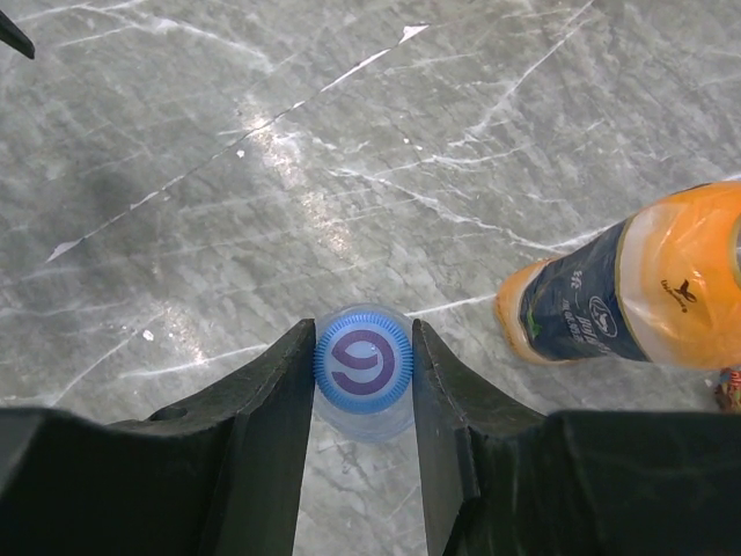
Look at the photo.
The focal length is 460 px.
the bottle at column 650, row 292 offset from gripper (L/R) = 9.5cm right
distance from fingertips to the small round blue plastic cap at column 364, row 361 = 1.1cm
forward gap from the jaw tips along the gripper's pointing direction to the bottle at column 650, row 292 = 1.0cm
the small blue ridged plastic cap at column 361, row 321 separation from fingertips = 0.6cm
